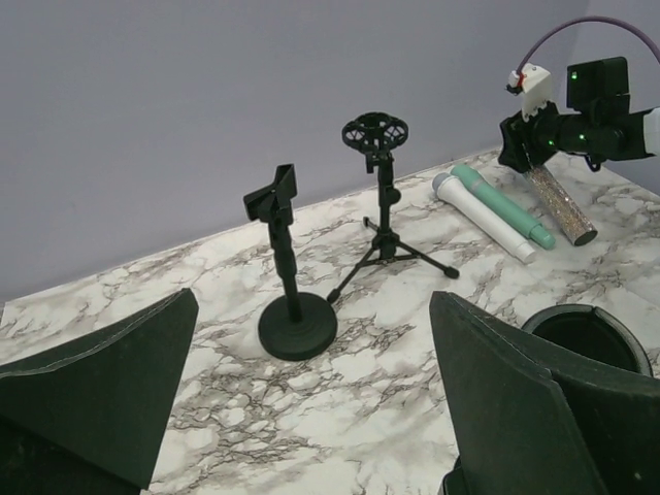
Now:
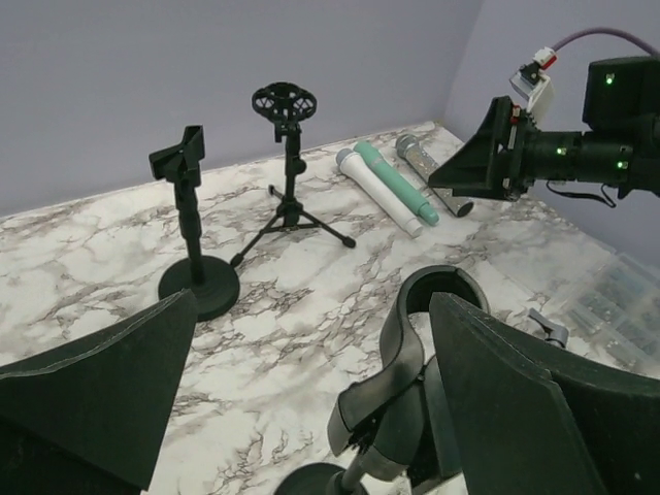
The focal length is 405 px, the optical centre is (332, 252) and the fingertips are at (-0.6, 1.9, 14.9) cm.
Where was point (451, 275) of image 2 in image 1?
[587, 316]
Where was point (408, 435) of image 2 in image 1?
out of view
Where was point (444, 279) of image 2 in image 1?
[578, 321]
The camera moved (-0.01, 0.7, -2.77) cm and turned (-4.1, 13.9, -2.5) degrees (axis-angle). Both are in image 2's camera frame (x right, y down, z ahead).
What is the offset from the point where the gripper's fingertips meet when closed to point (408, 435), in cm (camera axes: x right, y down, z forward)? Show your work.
Same point in image 1: out of view, so can't triangulate
Depth by eye ~ 16.2 cm
Right of the camera = (x - centre x) * depth / focal length = (408 - 332) * 16.2 / 405 = 3.0 cm
Down from the camera = (y - centre y) * depth / focal length = (435 - 252) * 16.2 / 405 = 7.3 cm
From the fingertips = (right, down, depth) - fingertips = (3.0, 7.3, 16.2) - (-0.6, 1.9, 14.9) = (3.6, 5.4, 1.3) cm
Between the fingers? no
